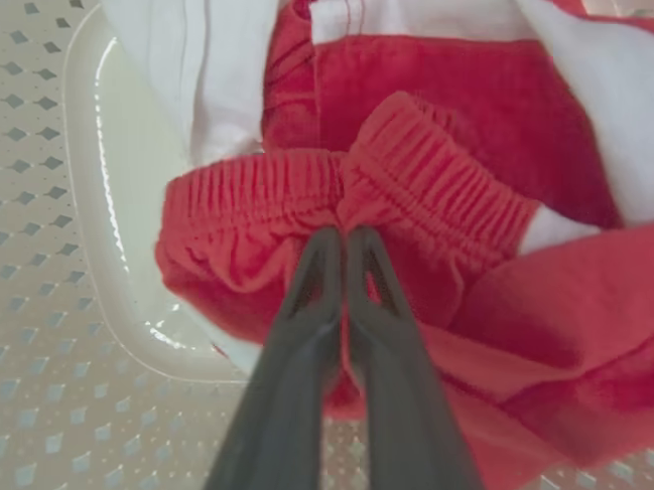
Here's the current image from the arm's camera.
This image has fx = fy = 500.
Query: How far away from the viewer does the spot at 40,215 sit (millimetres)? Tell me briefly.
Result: Approximately 198 mm.
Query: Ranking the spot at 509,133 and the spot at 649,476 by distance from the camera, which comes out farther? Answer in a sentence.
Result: The spot at 649,476 is deeper.
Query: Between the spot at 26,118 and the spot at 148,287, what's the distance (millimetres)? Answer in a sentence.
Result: They're about 92 mm apart.
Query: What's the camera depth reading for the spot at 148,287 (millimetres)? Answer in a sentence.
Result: That's 246 mm.
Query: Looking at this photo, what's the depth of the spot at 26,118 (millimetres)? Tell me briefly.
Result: Estimated at 190 mm.
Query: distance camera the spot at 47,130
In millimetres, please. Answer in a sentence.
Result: That's 202 mm.
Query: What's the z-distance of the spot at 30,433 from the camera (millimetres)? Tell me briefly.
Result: 176 mm from the camera.
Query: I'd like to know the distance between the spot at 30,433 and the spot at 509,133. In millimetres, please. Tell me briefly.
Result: approx 183 mm
